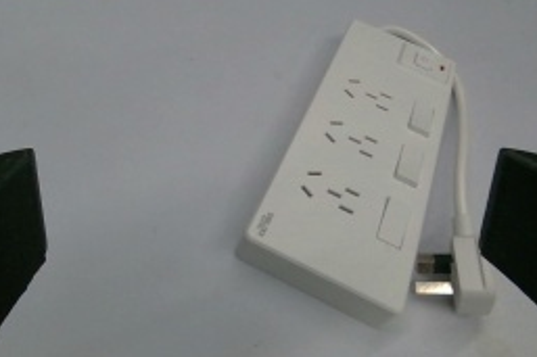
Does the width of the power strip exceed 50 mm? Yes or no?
Yes
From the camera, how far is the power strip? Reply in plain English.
Maybe 238 mm.
